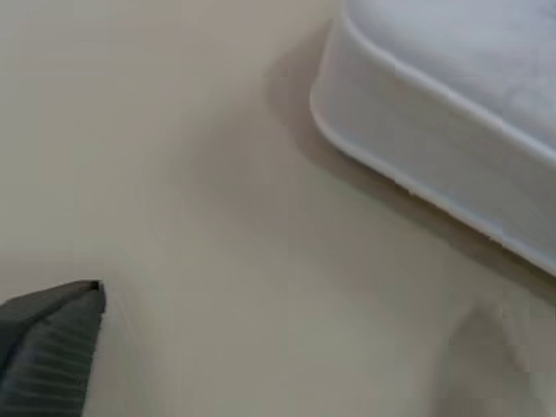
Give the 3D distance separating the spot at pixel x=422, y=228 and the spot at pixel x=506, y=109. Give it in cm. Use a full sentence.
The estimated distance from the spot at pixel x=506, y=109 to the spot at pixel x=422, y=228 is 3.2 centimeters.
Kindly provide the distance between the spot at pixel x=220, y=109 and the spot at pixel x=394, y=51. Give it in cm. Use a full sentence.
The 3D distance between the spot at pixel x=220, y=109 and the spot at pixel x=394, y=51 comes to 4.0 centimeters.
What distance separates the spot at pixel x=486, y=287 from the spot at pixel x=231, y=195, in cm? Use a full sentence.
The actual distance between the spot at pixel x=486, y=287 and the spot at pixel x=231, y=195 is close to 5.0 centimeters.
